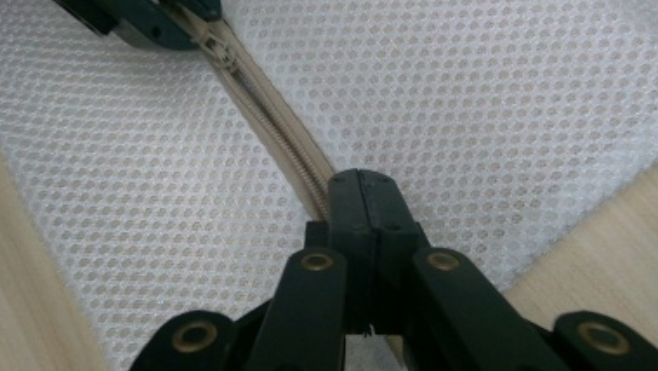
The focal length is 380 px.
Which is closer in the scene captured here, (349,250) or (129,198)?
(349,250)

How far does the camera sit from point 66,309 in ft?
0.375

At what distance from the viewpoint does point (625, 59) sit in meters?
0.111

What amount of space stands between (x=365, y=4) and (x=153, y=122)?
79 mm

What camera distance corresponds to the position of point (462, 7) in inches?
4.63

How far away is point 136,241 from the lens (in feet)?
0.379

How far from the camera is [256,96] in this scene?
0.392ft

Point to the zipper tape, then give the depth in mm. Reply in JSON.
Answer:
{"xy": [273, 118], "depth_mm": 118}

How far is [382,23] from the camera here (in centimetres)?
11.9

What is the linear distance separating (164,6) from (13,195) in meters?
0.079

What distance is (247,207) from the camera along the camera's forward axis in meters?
0.114

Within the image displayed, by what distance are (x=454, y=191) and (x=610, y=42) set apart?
0.215 ft

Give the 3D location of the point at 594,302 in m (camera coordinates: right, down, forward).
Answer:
(0.075, 0.033, 0.107)

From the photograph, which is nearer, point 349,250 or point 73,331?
point 349,250

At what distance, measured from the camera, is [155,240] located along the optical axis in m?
0.115

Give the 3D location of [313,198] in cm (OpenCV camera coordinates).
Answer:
(-0.5, 0.4, 11.1)

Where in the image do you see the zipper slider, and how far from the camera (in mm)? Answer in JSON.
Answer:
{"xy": [217, 39], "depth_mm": 118}

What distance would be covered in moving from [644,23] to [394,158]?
8.4 cm
